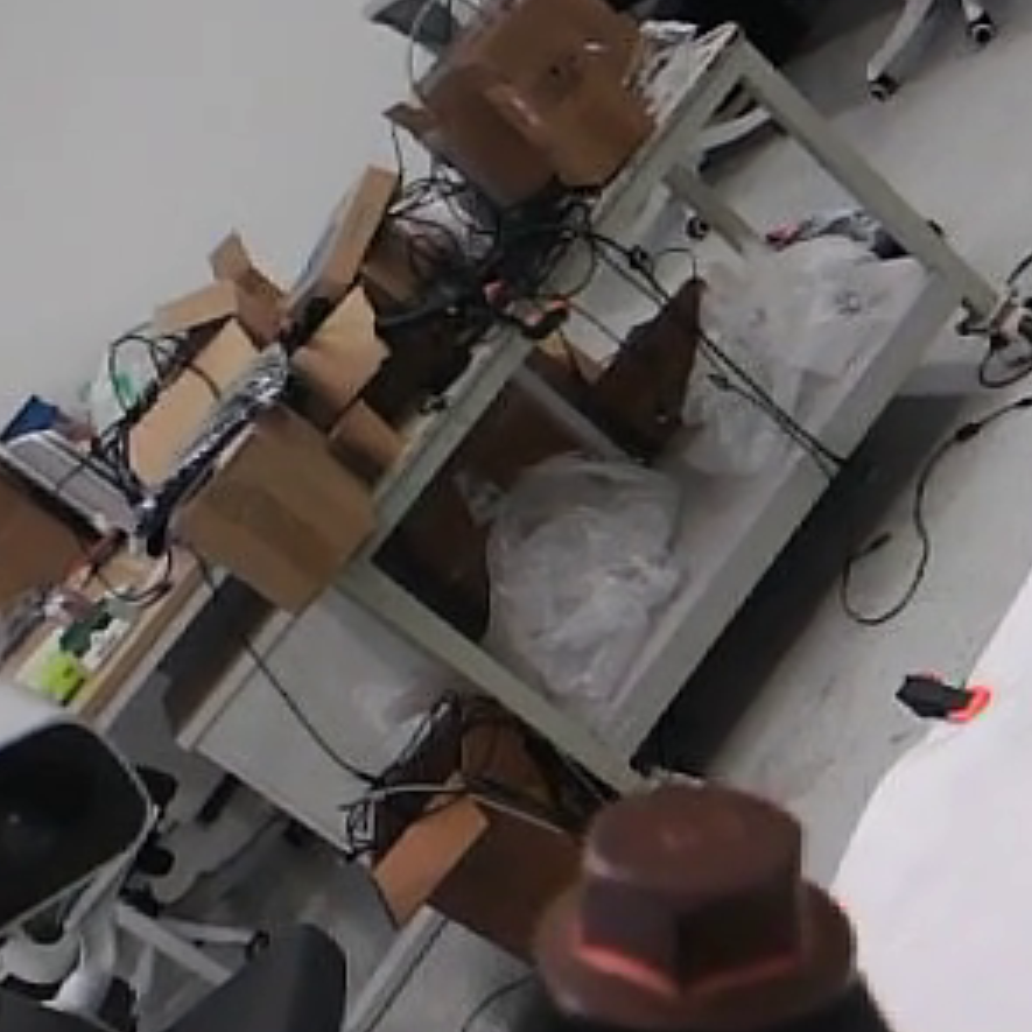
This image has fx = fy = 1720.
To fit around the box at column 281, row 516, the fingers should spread 0.19 m.
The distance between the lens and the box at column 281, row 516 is 2.15 m.
